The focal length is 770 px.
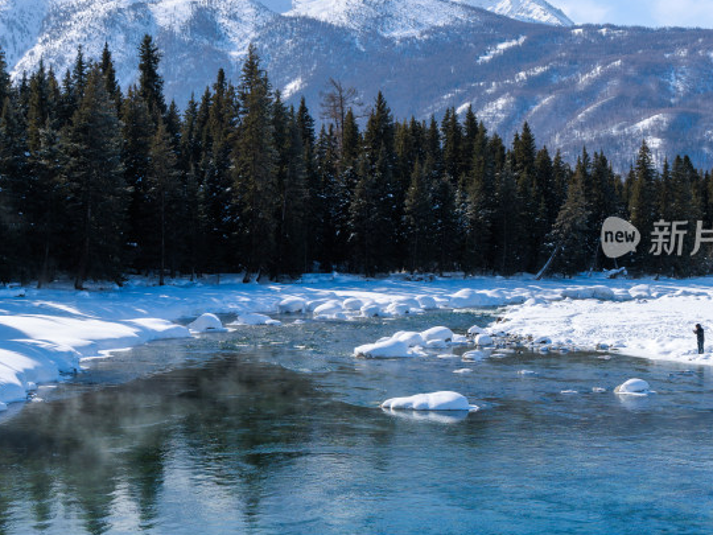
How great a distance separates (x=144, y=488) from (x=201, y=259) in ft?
165

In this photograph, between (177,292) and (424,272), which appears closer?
(177,292)

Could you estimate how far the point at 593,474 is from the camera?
1655cm

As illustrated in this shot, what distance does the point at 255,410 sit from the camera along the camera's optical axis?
22705 millimetres

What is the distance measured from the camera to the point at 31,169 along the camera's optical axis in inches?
2130

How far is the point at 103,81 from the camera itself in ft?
185

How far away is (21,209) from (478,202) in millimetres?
44463

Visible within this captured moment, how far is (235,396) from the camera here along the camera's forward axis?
80.6 feet

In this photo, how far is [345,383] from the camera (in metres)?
26.8

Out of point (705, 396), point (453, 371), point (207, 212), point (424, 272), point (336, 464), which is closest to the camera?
point (336, 464)

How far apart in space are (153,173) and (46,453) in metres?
44.7

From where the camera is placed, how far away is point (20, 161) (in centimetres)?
5304

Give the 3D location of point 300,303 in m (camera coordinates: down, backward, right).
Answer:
(2.49, -54.19, -3.93)

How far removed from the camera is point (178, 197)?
61377 mm

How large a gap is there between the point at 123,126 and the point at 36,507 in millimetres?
51527

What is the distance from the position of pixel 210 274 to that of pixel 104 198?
15990 mm

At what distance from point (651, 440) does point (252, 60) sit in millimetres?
59438

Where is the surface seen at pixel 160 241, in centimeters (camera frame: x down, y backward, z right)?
(-214, -6178, -1571)

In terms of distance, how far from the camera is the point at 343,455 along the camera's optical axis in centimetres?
1807

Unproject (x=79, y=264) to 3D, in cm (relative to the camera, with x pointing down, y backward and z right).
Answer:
(-21, -5490, -1964)

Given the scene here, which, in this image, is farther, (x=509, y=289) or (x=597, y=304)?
(x=509, y=289)

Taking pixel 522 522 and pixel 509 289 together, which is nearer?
pixel 522 522

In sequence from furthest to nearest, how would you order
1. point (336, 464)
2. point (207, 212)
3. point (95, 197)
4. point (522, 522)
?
1. point (207, 212)
2. point (95, 197)
3. point (336, 464)
4. point (522, 522)
